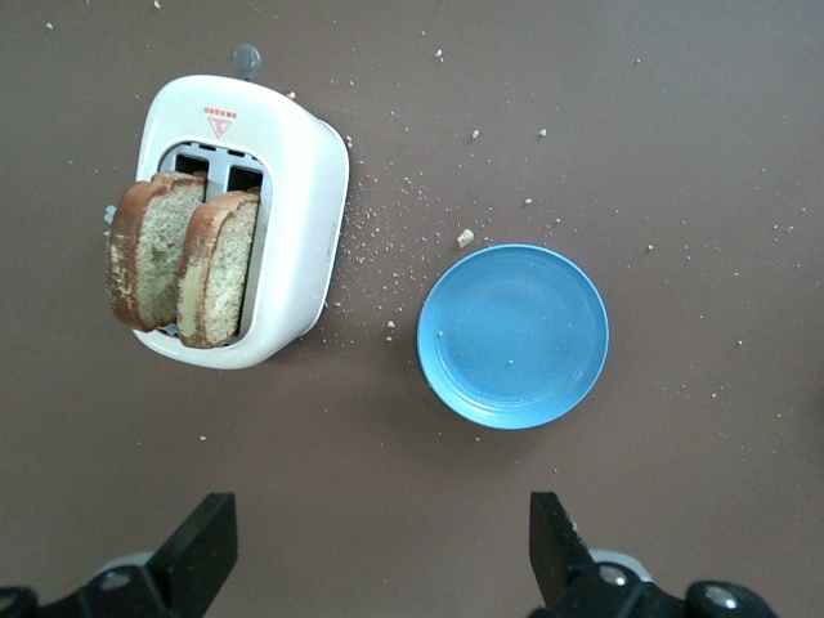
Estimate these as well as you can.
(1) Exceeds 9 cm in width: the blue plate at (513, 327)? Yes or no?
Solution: yes
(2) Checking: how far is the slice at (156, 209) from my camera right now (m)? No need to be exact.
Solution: around 0.32 m
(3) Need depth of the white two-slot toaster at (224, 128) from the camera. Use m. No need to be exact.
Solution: around 0.36 m
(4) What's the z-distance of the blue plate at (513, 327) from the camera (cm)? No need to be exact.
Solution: around 53 cm
